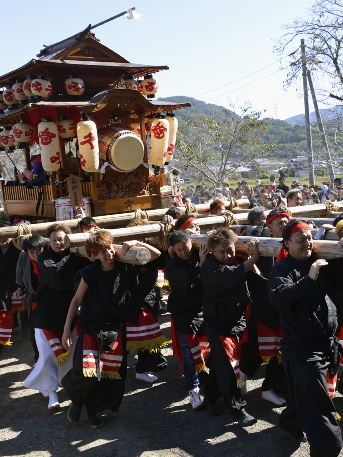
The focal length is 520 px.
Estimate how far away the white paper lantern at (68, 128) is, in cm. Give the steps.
Edge pixels: (66, 115), (66, 138)
Real size ≈ 33.9 cm
Apparent size = 138 − 115 = 23 px
Distance = focal length × real size ÷ apparent size = 520 × 33.9 ÷ 23 = 766.4 cm
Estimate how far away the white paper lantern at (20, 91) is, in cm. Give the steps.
Edge pixels: (15, 82), (22, 102)
Real size ≈ 32.7 cm
Apparent size = √((22 − 15)² + (102 − 82)²) = 21 px
Distance = focal length × real size ÷ apparent size = 520 × 32.7 ÷ 21 = 809.7 cm
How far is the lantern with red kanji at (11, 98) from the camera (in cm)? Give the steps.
Edge pixels: (4, 89), (15, 108)
Real size ≈ 34.0 cm
Apparent size = √((15 − 4)² + (108 − 89)²) = 22 px
Distance = focal length × real size ÷ apparent size = 520 × 34.0 ÷ 22 = 803.6 cm
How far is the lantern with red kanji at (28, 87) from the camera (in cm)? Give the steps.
Edge pixels: (27, 75), (29, 100)
Real size ≈ 36.3 cm
Apparent size = √((29 − 27)² + (100 − 75)²) = 25 px
Distance = focal length × real size ÷ apparent size = 520 × 36.3 ÷ 25 = 755.0 cm
